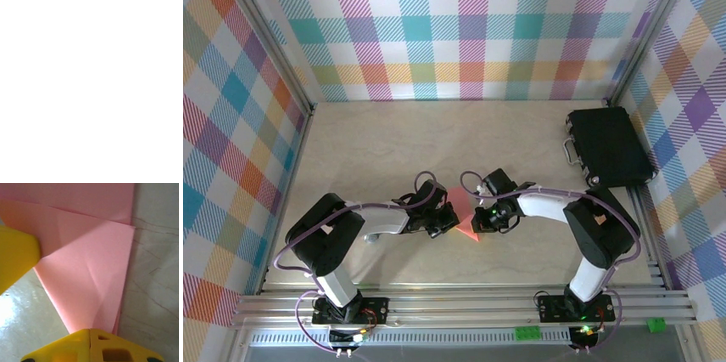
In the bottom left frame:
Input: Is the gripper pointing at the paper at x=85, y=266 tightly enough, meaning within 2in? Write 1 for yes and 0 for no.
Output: 1
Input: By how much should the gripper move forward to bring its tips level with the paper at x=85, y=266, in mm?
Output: 14mm.
